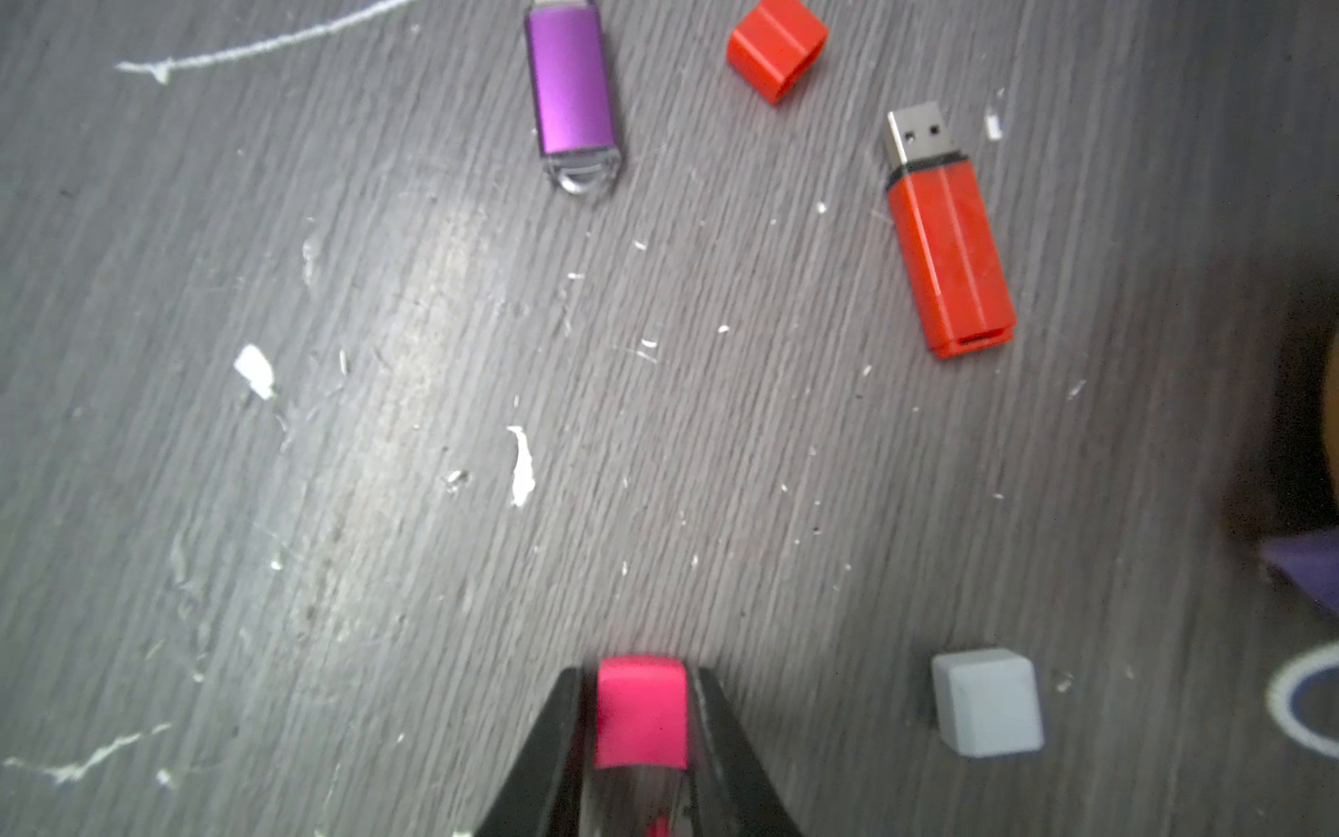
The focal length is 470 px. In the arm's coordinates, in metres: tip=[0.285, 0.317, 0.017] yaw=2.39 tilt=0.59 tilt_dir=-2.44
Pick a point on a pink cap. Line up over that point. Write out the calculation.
Pink cap: at (641, 725)
Spot straight below the gripper: (648, 689)
Error right in the picture ≈ -0.001 m
Error up in the picture ≈ -0.004 m
Picture right, in the arm's axes = (cos(yaw), sin(yaw)) = (cos(2.39), sin(2.39)) = (-0.731, 0.683)
Picture up, in the arm's axes = (-sin(yaw), cos(yaw)) = (-0.683, -0.731)
Move = error right × picture right + error up × picture up = -0.001 × (-0.731, 0.683) + (-0.004) × (-0.683, -0.731) = (0.003, 0.002) m
New position = tip + move = (0.285, 0.317) + (0.003, 0.002) = (0.288, 0.319) m
Distance to move = √(0.003² + 0.002²) = 0.004 m
Lined up to begin with (within 0.02 m)? 0.004 < 0.02, so yes
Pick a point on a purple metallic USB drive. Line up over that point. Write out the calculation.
Purple metallic USB drive: at (571, 95)
Spot straight below the gripper: (648, 689)
Error right in the picture ≈ -0.017 m
Error up in the picture ≈ 0.117 m
Picture right, in the arm's axes = (cos(yaw), sin(yaw)) = (cos(2.39), sin(2.39)) = (-0.731, 0.683)
Picture up, in the arm's axes = (-sin(yaw), cos(yaw)) = (-0.683, -0.731)
Move = error right × picture right + error up × picture up = -0.017 × (-0.731, 0.683) + 0.117 × (-0.683, -0.731) = (-0.067, -0.097) m
New position = tip + move = (0.285, 0.317) + (-0.067, -0.097) = (0.218, 0.220) m
Distance to move = √((-0.067)² + (-0.097)²) = 0.118 m
Lined up to begin with (within 0.02 m)? 0.118 ≥ 0.02, so no
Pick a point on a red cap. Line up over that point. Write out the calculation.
Red cap: at (777, 47)
Spot straight below the gripper: (648, 689)
Error right in the picture ≈ 0.028 m
Error up in the picture ≈ 0.129 m
Picture right, in the arm's axes = (cos(yaw), sin(yaw)) = (cos(2.39), sin(2.39)) = (-0.731, 0.683)
Picture up, in the arm's axes = (-sin(yaw), cos(yaw)) = (-0.683, -0.731)
Move = error right × picture right + error up × picture up = 0.028 × (-0.731, 0.683) + 0.129 × (-0.683, -0.731) = (-0.109, -0.075) m
New position = tip + move = (0.285, 0.317) + (-0.109, -0.075) = (0.176, 0.242) m
Distance to move = √((-0.109)² + (-0.075)²) = 0.132 m
Lined up to begin with (within 0.02 m)? 0.132 ≥ 0.02, so no
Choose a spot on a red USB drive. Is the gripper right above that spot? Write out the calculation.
Red USB drive: at (949, 253)
Spot straight below the gripper: (648, 689)
Error right in the picture ≈ 0.064 m
Error up in the picture ≈ 0.085 m
Picture right, in the arm's axes = (cos(yaw), sin(yaw)) = (cos(2.39), sin(2.39)) = (-0.731, 0.683)
Picture up, in the arm's axes = (-sin(yaw), cos(yaw)) = (-0.683, -0.731)
Move = error right × picture right + error up × picture up = 0.064 × (-0.731, 0.683) + 0.085 × (-0.683, -0.731) = (-0.105, -0.018) m
New position = tip + move = (0.285, 0.317) + (-0.105, -0.018) = (0.180, 0.299) m
Distance to move = √((-0.105)² + (-0.018)²) = 0.107 m
Lined up (within 0.02 m)? 0.107 ≥ 0.02, so no
